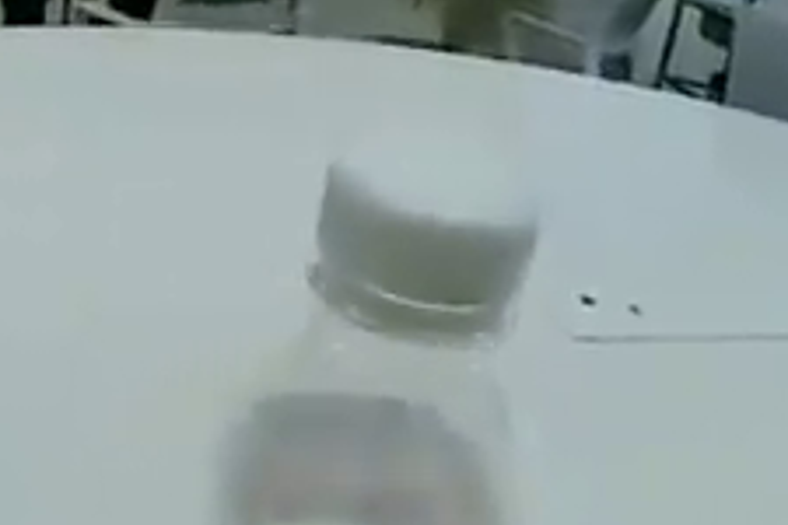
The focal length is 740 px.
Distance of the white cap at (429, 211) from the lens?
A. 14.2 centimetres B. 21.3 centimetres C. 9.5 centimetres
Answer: C. 9.5 centimetres
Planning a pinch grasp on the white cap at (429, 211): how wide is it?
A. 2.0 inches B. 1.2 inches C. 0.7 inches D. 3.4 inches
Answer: B. 1.2 inches
